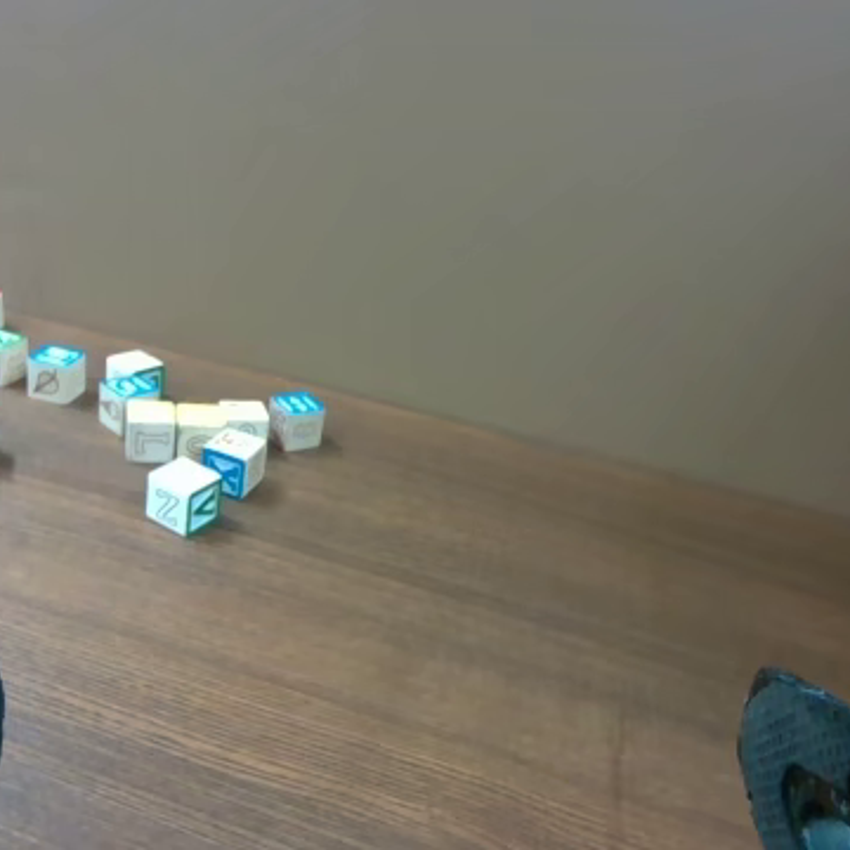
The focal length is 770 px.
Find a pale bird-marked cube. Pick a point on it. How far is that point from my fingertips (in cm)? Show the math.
Where the fingertips would meet: at (371, 703), depth ≈ 9.5 cm
Pale bird-marked cube: at (182, 492), depth ≈ 42.1 cm
Ahead = object depth - fingertip depth = 42.1 - 9.5 = 32.6 cm
Right of the fingertips ≈ -10.4 cm
Down from the fingertips ≈ 0.3 cm
Total distance = √(ahead² + right² + down²) = √(32.6² + (-10.4)² + 0.3²) = 34.2 cm
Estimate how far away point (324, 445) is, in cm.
56.1
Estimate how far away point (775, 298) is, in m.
0.56
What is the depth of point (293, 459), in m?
0.53
